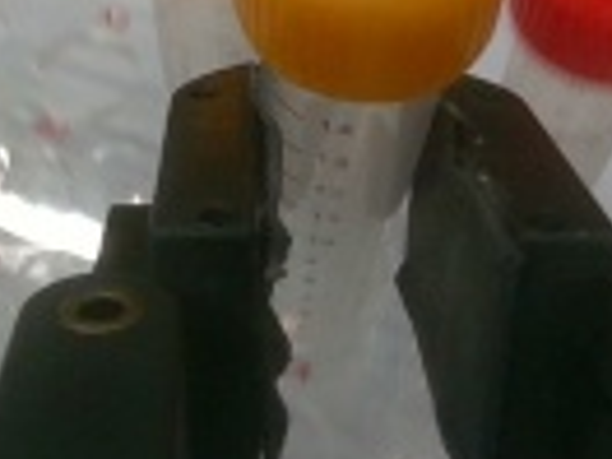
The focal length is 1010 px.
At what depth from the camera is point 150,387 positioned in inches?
2.50

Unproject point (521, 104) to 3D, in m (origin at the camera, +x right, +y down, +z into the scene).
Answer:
(0.020, -0.012, 0.097)

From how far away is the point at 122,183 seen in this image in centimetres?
15.4

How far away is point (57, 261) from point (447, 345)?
0.075m

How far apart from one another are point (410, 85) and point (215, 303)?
22 mm

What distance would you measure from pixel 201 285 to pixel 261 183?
0.038ft

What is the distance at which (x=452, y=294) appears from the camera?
88mm

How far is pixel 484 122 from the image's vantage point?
9.3 cm

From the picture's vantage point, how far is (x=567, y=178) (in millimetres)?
84

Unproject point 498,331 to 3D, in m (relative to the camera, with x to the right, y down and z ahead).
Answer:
(0.014, 0.007, 0.078)

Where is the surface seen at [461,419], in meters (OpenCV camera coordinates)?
(0.013, 0.016, 0.088)

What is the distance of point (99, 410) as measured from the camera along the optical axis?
0.061m

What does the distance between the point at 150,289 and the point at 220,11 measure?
2.45 inches

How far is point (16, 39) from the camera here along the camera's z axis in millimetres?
166

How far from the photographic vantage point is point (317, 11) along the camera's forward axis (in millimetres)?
66

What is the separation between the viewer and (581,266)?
0.248ft
